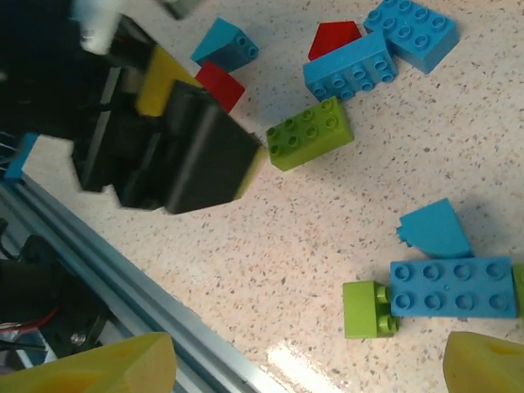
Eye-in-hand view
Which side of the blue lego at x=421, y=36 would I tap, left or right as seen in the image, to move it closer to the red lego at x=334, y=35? right
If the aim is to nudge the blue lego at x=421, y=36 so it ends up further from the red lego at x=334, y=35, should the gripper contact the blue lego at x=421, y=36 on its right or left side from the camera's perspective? left
